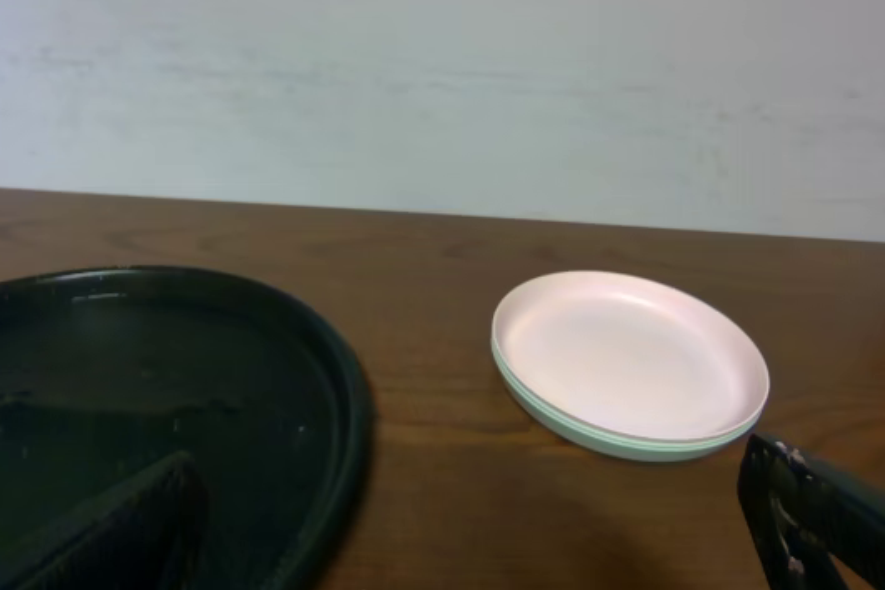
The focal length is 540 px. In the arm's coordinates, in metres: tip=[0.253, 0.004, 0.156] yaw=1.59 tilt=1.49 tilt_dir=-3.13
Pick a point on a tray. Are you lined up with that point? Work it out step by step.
Tray: pixel (130, 410)
Spot straight below the gripper: below the image
Offset right in the image ≈ -0.188 m
Offset up in the image ≈ 0.179 m
Image right, in the arm's axes = (cos(yaw), sin(yaw)) = (cos(1.59), sin(1.59)) = (-0.019, 1.000)
Image up, in the arm's axes = (-sin(yaw), cos(yaw)) = (-1.000, -0.019)
Move = offset right * image right + offset up * image up = -0.188 * (-0.019, 1.000) + 0.179 * (-1.000, -0.019) = (-0.175, -0.191) m
Goal = tip + move = (0.253, 0.004) + (-0.175, -0.191) = (0.078, -0.187) m
Length of the move = sqrt((-0.175)^2 + (-0.191)^2) = 0.259 m
Lined up (within 0.02 m)? 0.259 >= 0.02, so no
